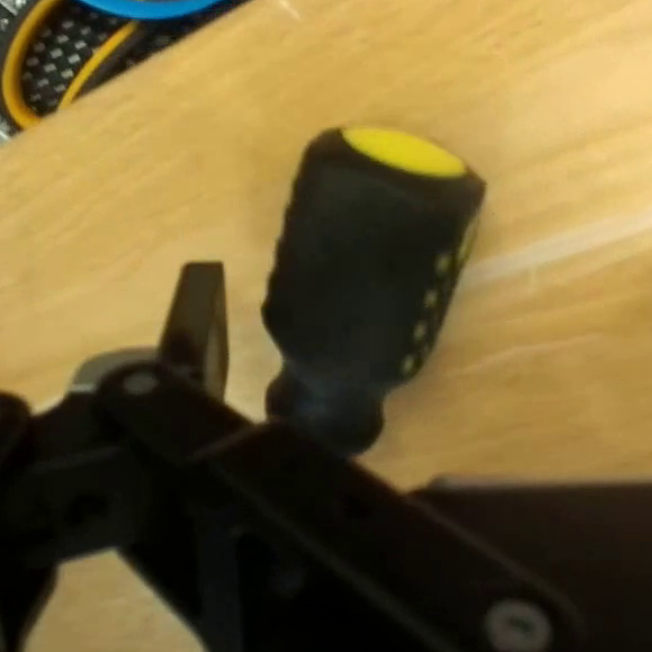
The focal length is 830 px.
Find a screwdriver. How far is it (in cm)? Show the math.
Position in the image: (362, 275)
Endpoints: (274, 260), (445, 317)
Size in pixels = √((445 − 274)² + (317 − 260)²) = 180 px
True size ≈ 2.8 cm
Depth = focal length × true size ÷ size in pixels = 830 × 2.8 ÷ 180 = 12.9 cm
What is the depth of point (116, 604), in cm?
18.4
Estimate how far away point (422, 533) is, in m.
0.075
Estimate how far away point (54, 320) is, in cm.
15.6
